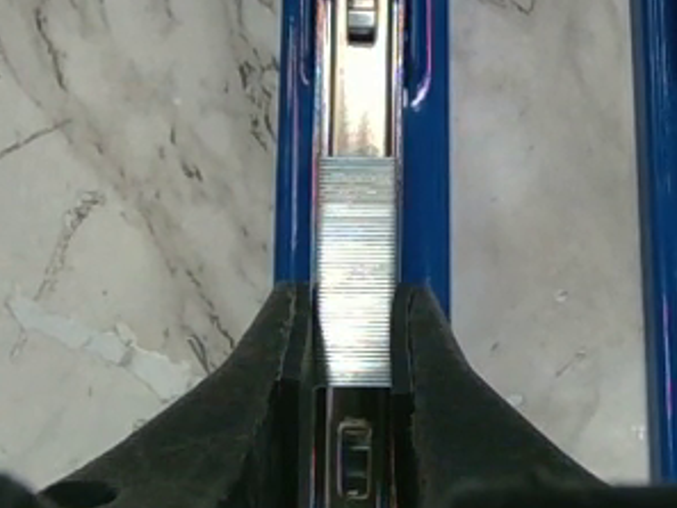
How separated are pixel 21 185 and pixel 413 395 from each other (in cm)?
13.3

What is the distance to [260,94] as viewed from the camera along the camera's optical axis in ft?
0.659

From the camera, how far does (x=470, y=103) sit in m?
0.198

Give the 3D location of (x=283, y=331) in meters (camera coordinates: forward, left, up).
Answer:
(0.120, 0.006, -0.009)

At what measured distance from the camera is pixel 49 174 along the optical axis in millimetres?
206

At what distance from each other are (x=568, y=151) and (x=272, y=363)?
0.355 feet

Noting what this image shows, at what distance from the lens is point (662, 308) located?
19.2cm

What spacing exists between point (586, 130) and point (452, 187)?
3.0cm

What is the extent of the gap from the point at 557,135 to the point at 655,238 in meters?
0.028

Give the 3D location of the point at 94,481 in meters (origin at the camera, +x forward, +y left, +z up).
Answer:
(0.079, 0.019, -0.017)

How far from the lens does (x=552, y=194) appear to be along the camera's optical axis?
7.80 inches

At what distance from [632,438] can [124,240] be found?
111 mm

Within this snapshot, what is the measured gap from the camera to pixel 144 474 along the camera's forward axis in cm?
8.0

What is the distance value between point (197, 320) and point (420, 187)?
0.191 feet

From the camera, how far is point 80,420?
0.210 m

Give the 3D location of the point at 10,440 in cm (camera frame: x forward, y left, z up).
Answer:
(21.1, 6.7, -3.8)

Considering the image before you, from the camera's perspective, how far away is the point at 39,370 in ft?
0.688

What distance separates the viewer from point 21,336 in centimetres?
20.9
